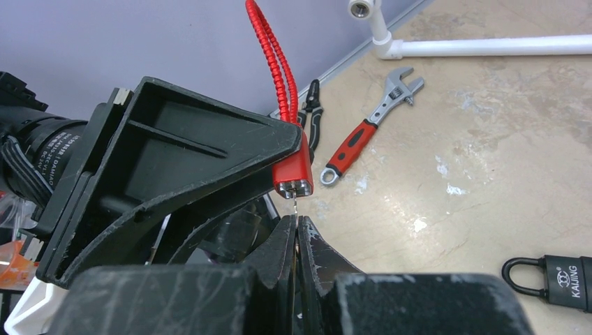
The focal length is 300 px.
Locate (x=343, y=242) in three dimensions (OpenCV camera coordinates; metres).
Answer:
(0.064, 0.109, 0.467)

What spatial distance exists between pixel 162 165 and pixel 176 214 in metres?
0.049

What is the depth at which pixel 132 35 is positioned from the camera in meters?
0.472

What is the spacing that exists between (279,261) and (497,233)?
0.397 metres

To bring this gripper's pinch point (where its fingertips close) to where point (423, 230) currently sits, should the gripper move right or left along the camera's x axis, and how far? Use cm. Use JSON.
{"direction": "right", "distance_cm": 17.3}

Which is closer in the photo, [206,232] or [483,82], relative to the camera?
[206,232]

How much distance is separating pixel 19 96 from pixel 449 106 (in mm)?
514

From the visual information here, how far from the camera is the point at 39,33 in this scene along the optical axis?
42.0cm

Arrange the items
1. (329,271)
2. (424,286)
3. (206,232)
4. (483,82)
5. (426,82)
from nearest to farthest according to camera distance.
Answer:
1. (424,286)
2. (329,271)
3. (206,232)
4. (483,82)
5. (426,82)

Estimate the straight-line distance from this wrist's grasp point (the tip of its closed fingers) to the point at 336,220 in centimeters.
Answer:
34.7

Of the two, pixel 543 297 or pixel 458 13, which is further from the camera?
pixel 458 13

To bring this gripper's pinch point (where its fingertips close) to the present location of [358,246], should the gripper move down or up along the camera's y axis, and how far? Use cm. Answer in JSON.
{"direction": "down", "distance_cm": 8.5}

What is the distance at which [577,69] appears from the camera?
42.0 centimetres

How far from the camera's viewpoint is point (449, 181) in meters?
0.435

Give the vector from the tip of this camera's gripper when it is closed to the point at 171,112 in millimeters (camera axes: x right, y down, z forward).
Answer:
(-64, -56, 5)

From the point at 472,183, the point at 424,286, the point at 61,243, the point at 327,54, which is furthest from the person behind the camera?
the point at 327,54

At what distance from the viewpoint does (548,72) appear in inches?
17.14

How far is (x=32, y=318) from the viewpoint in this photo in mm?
146

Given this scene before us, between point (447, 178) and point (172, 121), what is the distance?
0.399 meters

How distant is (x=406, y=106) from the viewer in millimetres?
515

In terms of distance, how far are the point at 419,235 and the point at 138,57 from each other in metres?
0.522

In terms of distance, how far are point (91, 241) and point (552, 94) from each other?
54.8cm

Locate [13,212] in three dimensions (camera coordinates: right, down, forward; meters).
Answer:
(-0.963, 0.137, 1.002)

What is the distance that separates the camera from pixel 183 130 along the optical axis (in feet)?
0.493

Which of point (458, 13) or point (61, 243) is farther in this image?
point (458, 13)

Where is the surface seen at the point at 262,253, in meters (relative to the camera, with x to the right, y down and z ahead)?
(-0.012, 0.025, 0.091)

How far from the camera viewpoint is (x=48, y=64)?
449 millimetres
